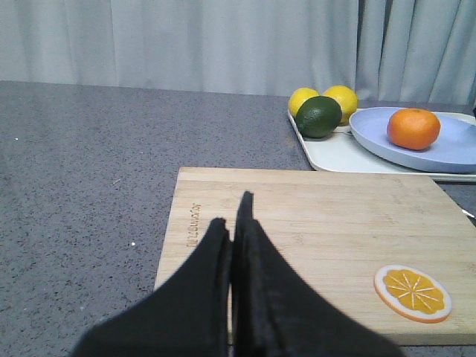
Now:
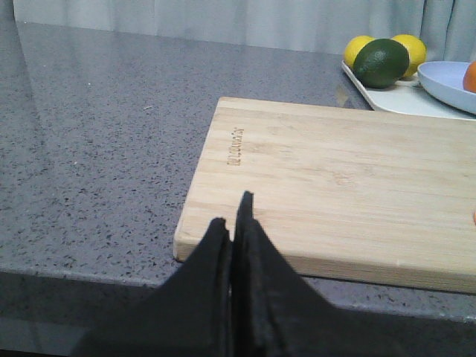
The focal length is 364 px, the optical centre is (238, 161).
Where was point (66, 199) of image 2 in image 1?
[56, 293]
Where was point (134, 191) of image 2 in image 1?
[111, 278]
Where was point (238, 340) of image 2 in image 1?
on the gripper
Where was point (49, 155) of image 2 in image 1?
[35, 247]
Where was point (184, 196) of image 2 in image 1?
[153, 279]
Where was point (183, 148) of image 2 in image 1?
[150, 225]
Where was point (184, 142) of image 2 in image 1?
[150, 218]
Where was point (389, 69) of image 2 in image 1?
[324, 124]
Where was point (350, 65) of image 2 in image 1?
[294, 117]
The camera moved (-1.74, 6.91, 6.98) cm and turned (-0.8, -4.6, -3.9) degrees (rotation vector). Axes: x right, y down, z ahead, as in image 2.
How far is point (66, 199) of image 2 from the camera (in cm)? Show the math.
Same point in image 1: (56, 293)
Lens distortion: small
Corrected for the turn = (56, 293) rotated by (0.8, 4.6, 3.9) degrees = (84, 271)
Disparity in y = 271 - 199 = 72 px
Pixels from centre = 271 - 161 = 110 px
Depth = (focal length * move down - pixels from centre * move ahead) / disparity = (364 * 6.91 - 110 * 6.98) / 72 = (2515.24 - 767.8) / 72 = 1747.44 / 72 = 24.3 cm
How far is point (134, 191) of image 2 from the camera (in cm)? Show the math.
Same point in image 1: (111, 278)
Lens distortion: small
Corrected for the turn = (111, 278) rotated by (0.8, 4.6, 3.9) degrees = (136, 262)
Disparity in y = 262 - 191 = 71 px
Pixels from centre = 262 - 161 = 101 px
Depth = (focal length * move down - pixels from centre * move ahead) / disparity = (364 * 6.91 - 101 * 6.98) / 71 = (2515.24 - 704.98) / 71 = 1810.26 / 71 = 25.5 cm
